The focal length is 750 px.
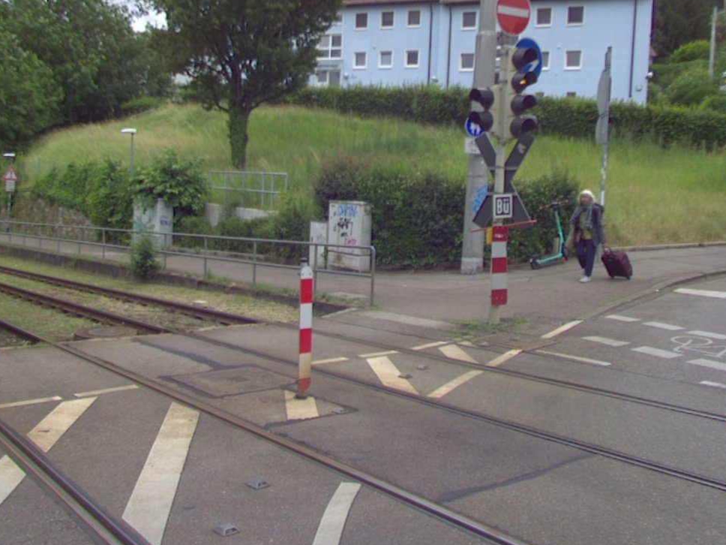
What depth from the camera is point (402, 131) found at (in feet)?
117

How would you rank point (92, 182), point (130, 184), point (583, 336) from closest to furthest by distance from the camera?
point (583, 336) < point (130, 184) < point (92, 182)

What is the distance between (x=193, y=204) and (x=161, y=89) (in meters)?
45.6

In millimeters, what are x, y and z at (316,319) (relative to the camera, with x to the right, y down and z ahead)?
(-768, 730, 12159)

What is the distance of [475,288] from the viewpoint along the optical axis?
1305 cm

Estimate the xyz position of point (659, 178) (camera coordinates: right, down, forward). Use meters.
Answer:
(10.25, -3.22, 26.49)

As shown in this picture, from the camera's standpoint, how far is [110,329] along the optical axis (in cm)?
981

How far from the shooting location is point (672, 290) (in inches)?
496

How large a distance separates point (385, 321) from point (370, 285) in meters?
3.79

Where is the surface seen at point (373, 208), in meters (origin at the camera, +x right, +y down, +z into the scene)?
(0.20, -1.34, 15.89)

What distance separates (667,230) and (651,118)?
19.0 m

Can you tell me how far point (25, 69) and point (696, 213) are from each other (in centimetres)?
4506

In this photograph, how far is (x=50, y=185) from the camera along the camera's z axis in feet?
110

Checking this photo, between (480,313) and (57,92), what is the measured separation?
51.2 metres

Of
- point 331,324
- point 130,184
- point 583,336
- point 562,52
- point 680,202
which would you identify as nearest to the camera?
point 583,336

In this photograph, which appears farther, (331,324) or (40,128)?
(40,128)

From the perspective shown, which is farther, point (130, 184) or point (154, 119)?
point (154, 119)

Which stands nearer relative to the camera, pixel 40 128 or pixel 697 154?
pixel 697 154

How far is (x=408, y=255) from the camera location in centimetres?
1561

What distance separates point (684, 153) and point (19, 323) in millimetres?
30333

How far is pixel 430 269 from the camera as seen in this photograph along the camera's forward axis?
50.9 feet

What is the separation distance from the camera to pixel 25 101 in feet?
156

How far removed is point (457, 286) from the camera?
526 inches
